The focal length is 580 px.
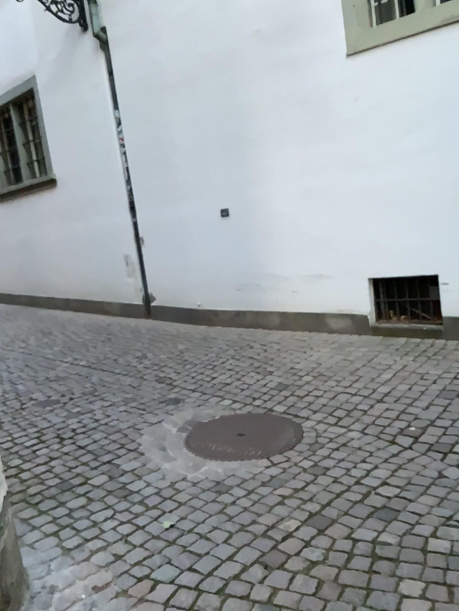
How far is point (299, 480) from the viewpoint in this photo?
293 centimetres

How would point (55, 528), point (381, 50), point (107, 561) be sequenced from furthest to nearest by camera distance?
point (381, 50), point (55, 528), point (107, 561)

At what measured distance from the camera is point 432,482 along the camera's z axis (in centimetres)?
274

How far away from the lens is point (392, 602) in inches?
78.0

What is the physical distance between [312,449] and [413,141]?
8.67ft

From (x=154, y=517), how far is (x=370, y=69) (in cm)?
379

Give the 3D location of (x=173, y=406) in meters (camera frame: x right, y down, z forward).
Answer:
(-0.40, 0.71, 4.17)

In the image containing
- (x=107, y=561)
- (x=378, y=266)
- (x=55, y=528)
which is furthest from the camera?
(x=378, y=266)

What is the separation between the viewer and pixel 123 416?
4.03 m

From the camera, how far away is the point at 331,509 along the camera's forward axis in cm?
260

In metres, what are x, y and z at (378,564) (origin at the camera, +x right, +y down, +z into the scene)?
(0.55, 0.96, 2.19)

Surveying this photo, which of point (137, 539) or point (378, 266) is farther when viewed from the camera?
point (378, 266)

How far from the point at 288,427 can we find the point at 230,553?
1342 millimetres

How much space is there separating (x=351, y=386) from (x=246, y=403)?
0.74 metres

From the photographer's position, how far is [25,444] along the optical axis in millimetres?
3642

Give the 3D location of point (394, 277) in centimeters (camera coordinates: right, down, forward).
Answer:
(138, -23, 487)

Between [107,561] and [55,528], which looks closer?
[107,561]

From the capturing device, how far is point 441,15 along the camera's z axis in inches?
167

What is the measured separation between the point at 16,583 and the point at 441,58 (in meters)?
4.27

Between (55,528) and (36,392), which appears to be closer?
(55,528)

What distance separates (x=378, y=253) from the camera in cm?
496

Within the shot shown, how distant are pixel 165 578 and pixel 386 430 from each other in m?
1.64

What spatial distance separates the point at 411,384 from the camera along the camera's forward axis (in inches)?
156
